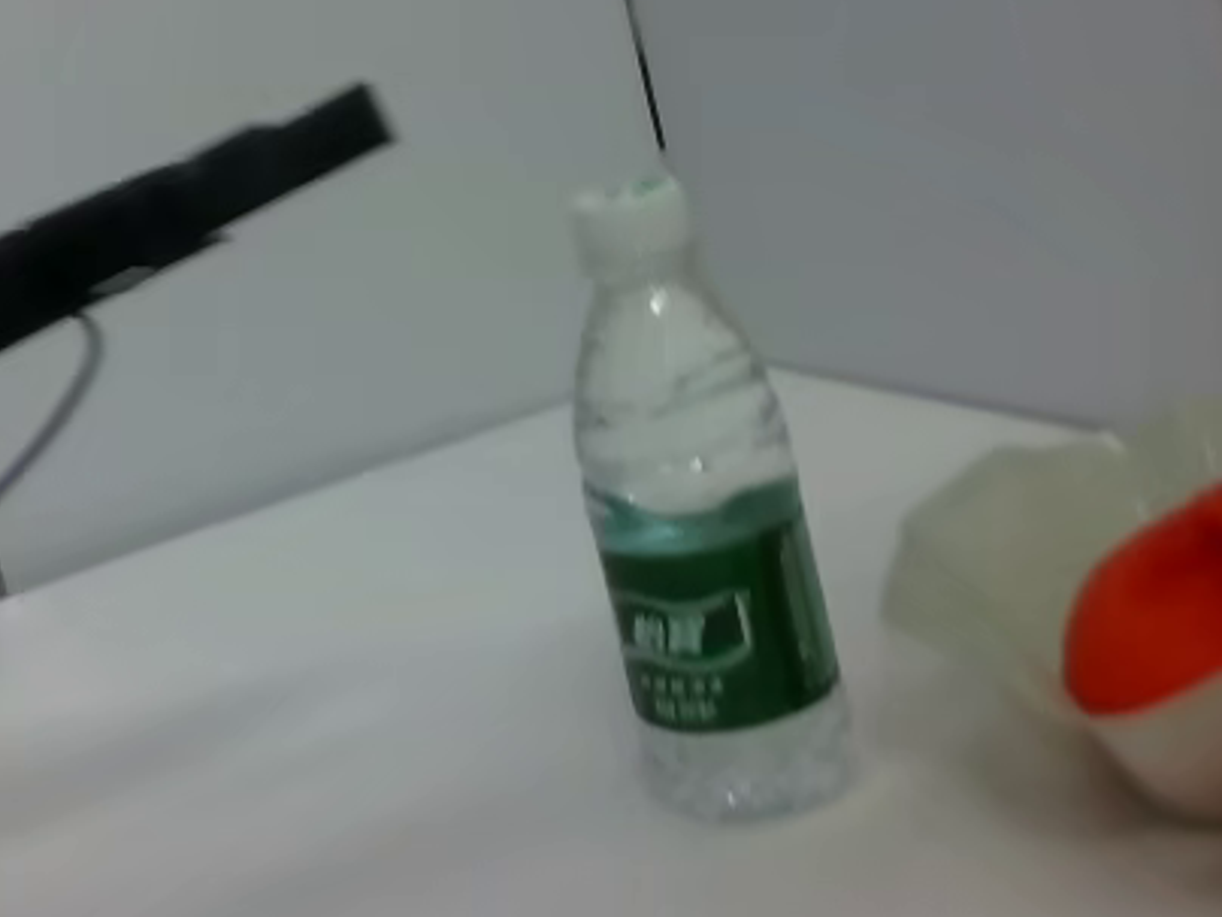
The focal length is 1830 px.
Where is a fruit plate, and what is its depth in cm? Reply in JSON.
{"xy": [987, 549], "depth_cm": 55.6}
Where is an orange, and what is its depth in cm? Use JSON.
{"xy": [1205, 603], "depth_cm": 45.6}
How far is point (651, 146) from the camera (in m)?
1.036
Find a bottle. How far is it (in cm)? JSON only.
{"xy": [700, 549], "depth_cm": 49.6}
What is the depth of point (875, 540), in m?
0.708
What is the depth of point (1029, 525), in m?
0.568
